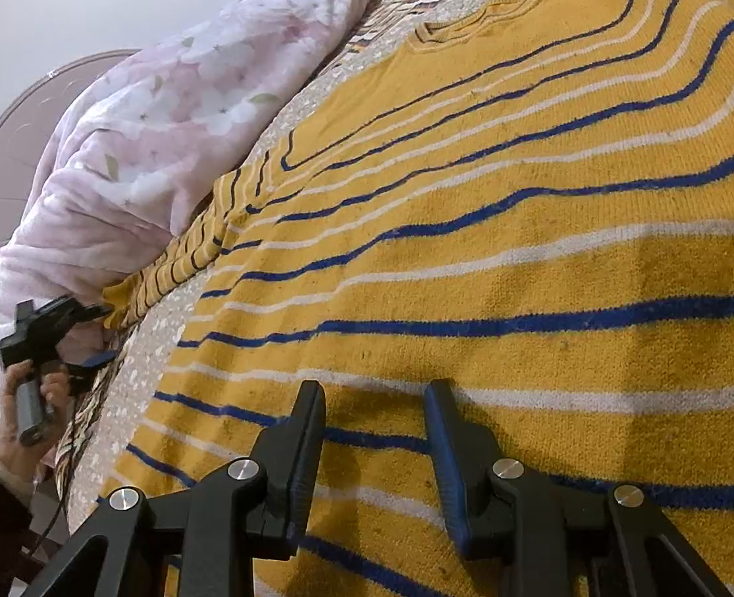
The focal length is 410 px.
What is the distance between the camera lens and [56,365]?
15.24 inches

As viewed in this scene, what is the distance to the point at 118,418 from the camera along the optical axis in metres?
0.31

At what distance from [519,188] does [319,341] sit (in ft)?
0.31

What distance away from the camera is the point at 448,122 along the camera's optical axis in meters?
0.19

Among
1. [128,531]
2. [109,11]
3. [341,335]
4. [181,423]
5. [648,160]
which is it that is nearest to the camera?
[128,531]

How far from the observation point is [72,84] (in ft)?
3.57

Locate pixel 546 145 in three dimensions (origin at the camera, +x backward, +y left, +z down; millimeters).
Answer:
(-135, -68, -58)

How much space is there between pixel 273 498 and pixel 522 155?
141 millimetres

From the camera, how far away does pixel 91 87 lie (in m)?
0.53

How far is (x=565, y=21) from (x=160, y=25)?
2.01m

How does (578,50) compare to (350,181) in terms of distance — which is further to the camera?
(350,181)

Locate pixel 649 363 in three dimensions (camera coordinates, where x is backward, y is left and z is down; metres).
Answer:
(-0.077, -0.066, 0.016)

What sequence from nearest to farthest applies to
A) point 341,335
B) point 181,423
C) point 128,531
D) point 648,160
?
point 128,531
point 648,160
point 341,335
point 181,423

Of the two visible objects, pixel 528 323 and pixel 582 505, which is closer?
pixel 582 505

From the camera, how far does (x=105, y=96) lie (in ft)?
1.70

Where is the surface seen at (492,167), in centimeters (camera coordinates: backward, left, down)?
(-14.9, -5.0, -5.2)

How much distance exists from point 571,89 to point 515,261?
96mm

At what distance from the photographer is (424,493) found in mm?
98

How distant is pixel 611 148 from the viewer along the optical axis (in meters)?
0.11

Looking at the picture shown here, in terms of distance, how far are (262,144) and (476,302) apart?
48.2 cm

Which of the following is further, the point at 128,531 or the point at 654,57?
the point at 654,57

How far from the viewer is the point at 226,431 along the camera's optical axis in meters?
0.17

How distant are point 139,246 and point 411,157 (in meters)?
0.55
